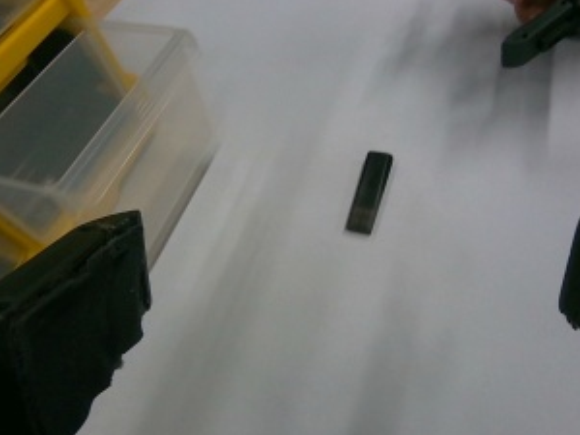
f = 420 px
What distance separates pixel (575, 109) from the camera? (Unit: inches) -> ~11.1 in
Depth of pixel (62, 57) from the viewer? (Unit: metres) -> ~0.246 m
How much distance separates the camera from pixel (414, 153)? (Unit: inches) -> ~11.3 in
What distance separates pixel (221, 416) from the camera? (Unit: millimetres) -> ~217 mm
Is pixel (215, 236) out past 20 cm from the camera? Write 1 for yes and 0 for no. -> 1
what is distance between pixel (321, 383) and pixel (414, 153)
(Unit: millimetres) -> ~164 mm
